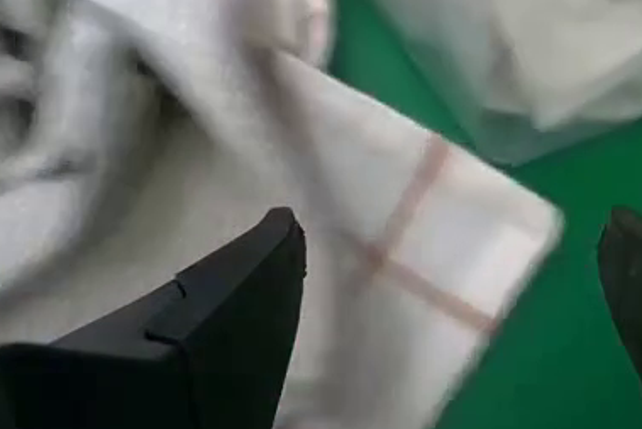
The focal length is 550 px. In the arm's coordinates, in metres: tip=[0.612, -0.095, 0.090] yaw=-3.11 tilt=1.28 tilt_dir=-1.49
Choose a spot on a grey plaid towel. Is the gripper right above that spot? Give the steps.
Grey plaid towel: pixel (99, 107)
Where the gripper would land: (478, 398)
Error right in the image ~ -0.107 m
Error up in the image ~ 0.067 m
Image right, in the arm's axes = (cos(yaw), sin(yaw)) = (cos(-3.11), sin(-3.11)) = (-1.000, -0.032)
Image up, in the arm's axes = (-sin(yaw), cos(yaw)) = (0.032, -1.000)
Move = error right * image right + error up * image up = -0.107 * (-1.000, -0.032) + 0.067 * (0.032, -1.000) = (0.109, -0.064) m
Goal = tip + move = (0.612, -0.095) + (0.109, -0.064) = (0.721, -0.159) m
Length of the move = sqrt(0.109**2 + (-0.064)**2) = 0.126 m
Lined up (within 0.02 m)? 0.126 >= 0.02, so no
